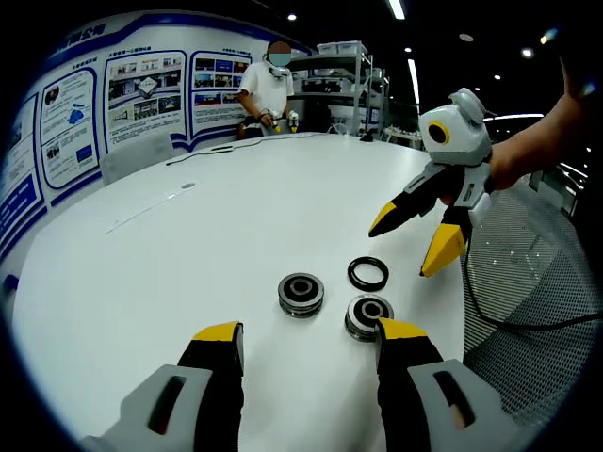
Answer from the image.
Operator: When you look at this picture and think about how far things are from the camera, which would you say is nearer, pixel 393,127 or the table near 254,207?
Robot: the table near 254,207
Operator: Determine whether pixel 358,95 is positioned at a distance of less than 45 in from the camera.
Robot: no
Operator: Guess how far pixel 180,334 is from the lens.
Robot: 14 cm
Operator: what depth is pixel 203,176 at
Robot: 51 cm
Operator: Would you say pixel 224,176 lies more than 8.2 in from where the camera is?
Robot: yes
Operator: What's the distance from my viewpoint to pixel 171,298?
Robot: 17 cm
